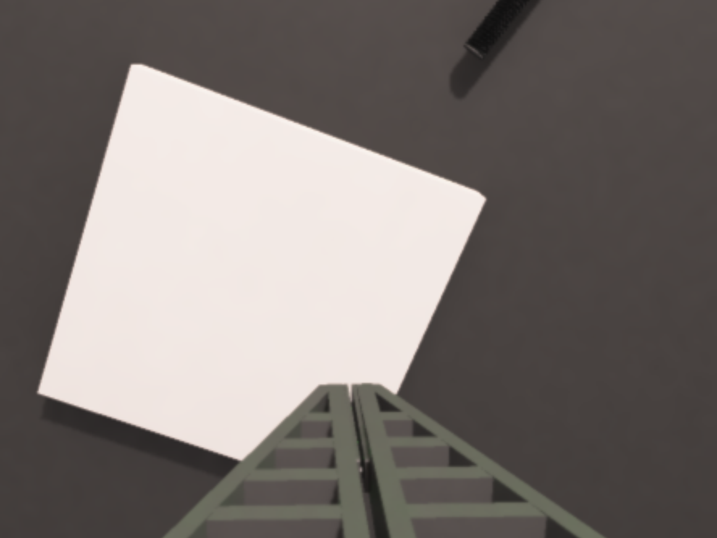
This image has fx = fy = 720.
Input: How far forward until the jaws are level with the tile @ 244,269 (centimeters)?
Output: 3.4 centimeters
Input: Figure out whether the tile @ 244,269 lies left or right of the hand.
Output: left
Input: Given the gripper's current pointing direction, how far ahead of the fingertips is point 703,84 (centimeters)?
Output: 4.1 centimeters
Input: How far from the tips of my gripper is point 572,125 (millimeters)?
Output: 88 millimeters
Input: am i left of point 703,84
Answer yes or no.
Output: yes
